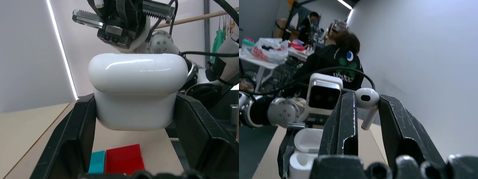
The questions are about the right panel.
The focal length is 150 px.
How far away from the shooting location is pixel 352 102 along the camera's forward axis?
0.254ft

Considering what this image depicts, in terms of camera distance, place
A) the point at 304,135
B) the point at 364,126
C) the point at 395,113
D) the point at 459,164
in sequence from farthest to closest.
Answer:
1. the point at 304,135
2. the point at 364,126
3. the point at 395,113
4. the point at 459,164

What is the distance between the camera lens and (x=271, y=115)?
0.289 metres

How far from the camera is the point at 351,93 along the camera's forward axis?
0.092m

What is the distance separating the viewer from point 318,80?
0.636 feet

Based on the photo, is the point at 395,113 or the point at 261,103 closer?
the point at 395,113

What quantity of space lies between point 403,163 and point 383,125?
0.037m

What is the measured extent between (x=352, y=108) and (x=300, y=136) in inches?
4.74

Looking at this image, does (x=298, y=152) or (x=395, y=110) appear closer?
(x=395, y=110)

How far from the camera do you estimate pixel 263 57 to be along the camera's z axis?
1.314 metres

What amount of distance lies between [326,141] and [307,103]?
6.07 inches

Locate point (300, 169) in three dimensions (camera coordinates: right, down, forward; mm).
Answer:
(-46, 65, 117)

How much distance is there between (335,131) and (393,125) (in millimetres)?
26

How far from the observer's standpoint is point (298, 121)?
21.0 cm

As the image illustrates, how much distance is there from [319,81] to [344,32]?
0.897 meters

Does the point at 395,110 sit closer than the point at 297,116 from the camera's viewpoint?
Yes

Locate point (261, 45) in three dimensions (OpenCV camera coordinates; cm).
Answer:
(-86.0, -39.2, 132.9)

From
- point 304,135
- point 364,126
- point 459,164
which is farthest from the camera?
point 304,135

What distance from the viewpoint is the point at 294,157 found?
130mm

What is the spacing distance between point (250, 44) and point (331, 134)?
61.27 inches

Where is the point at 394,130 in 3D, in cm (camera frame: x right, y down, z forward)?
(1.7, 1.8, 6.5)

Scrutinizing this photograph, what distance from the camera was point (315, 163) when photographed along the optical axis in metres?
0.045

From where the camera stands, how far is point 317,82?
191 millimetres
